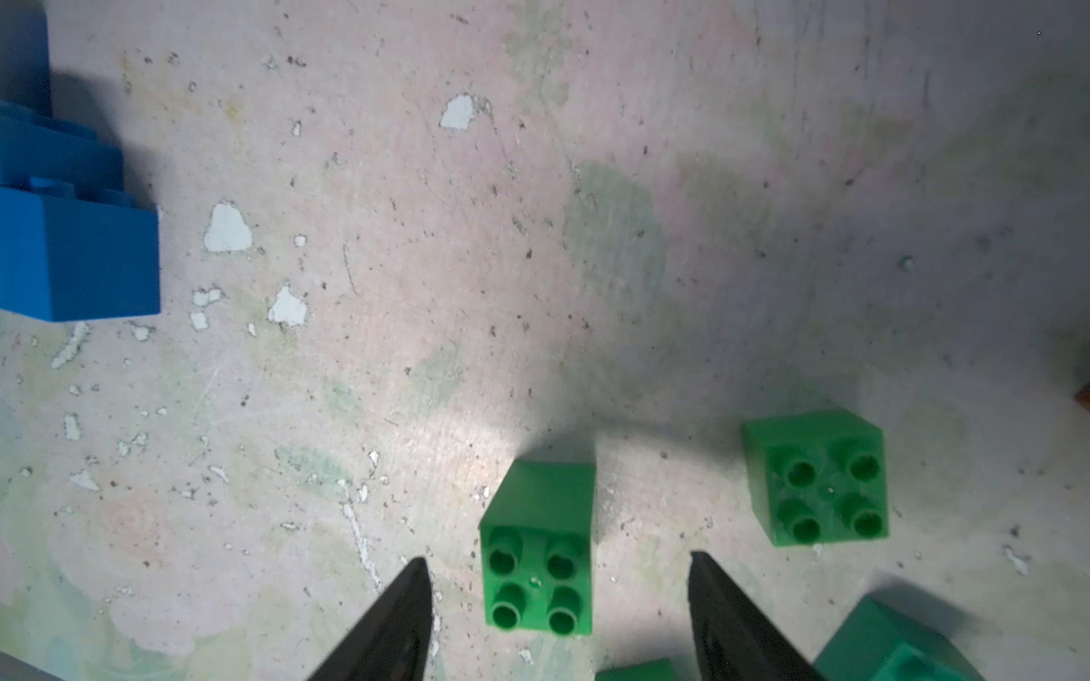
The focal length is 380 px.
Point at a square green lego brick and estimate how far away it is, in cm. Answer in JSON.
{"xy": [541, 566], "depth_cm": 10.8}
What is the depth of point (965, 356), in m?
0.12
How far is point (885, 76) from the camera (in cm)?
10.7
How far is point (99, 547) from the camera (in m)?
0.19
